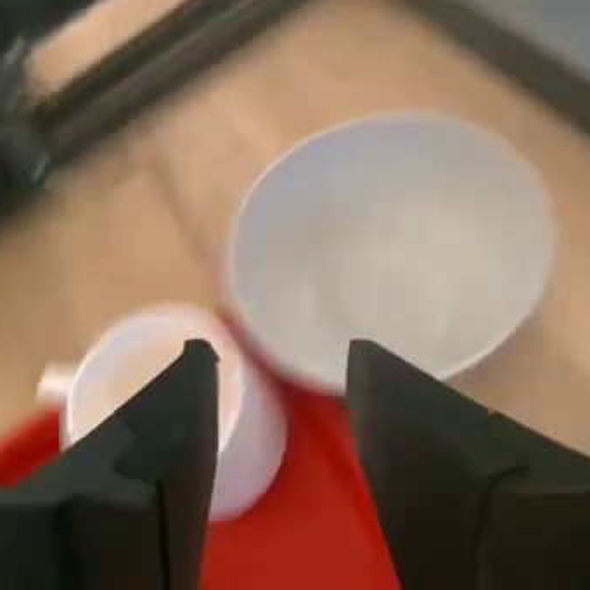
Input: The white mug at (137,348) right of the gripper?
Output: Nope
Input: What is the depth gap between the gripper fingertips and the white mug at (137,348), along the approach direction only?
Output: About 138 millimeters, forward only.
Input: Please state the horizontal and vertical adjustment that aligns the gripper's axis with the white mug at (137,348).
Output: Move 58 millimeters to the left and 67 millimeters down.
